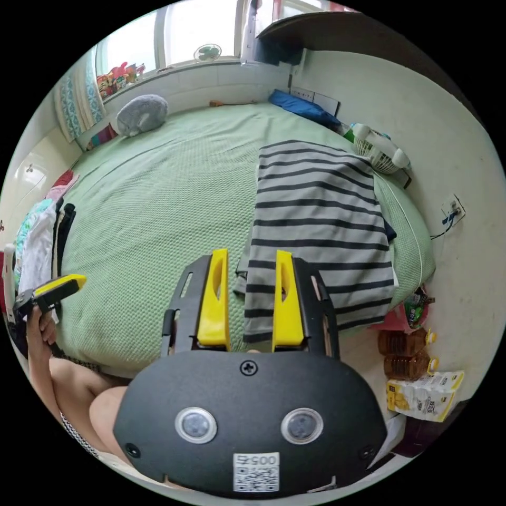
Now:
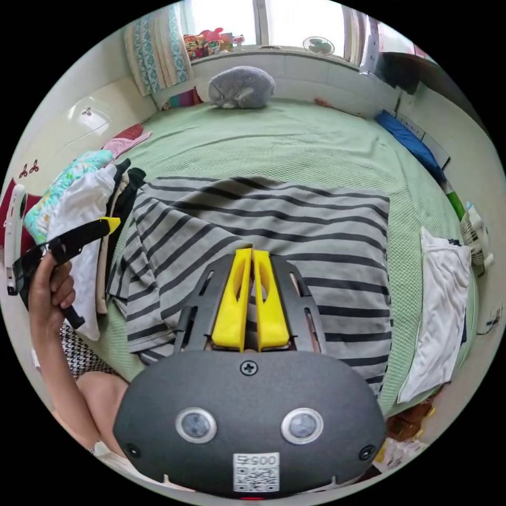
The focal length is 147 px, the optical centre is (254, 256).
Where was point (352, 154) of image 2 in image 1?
[211, 135]
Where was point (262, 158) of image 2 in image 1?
[139, 167]
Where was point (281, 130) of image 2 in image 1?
[163, 141]
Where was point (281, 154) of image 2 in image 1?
[151, 159]
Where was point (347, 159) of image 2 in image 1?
[202, 141]
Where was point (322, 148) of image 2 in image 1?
[184, 142]
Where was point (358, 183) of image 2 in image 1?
[202, 153]
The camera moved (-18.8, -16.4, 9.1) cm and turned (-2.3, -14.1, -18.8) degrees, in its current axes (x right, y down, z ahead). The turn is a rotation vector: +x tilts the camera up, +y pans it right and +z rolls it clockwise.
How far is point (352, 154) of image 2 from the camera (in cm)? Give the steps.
Match in image 1: (211, 135)
Lens distortion: too large to triangulate
Depth by eye ~ 30.9 cm
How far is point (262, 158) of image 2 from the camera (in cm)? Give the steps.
Match in image 1: (139, 167)
Lens distortion: too large to triangulate
Depth by eye ~ 30.0 cm
